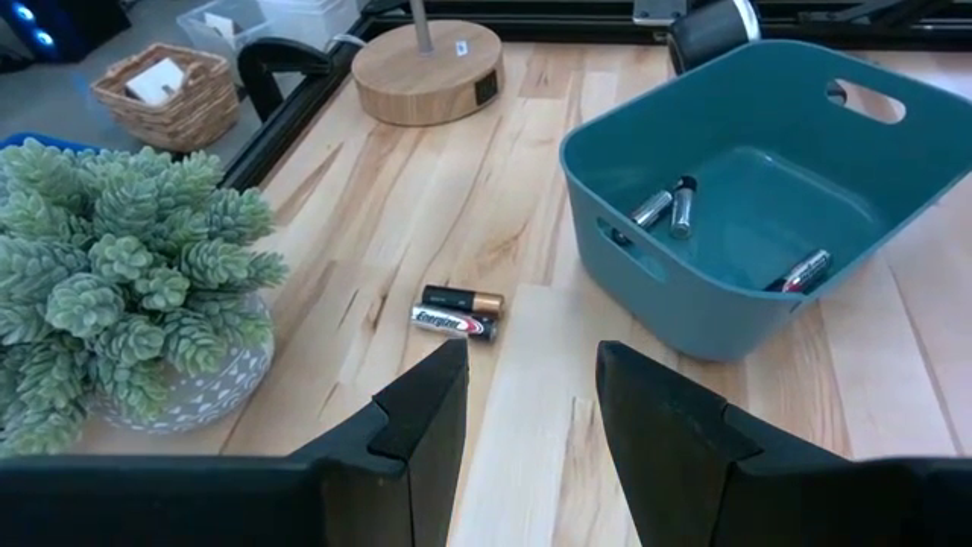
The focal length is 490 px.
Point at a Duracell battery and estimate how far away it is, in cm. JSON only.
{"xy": [444, 297], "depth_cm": 28.9}
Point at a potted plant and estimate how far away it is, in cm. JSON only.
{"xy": [137, 318], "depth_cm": 18.3}
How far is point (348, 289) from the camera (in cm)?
31.6
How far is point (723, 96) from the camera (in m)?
0.326
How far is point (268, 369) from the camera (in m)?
0.282
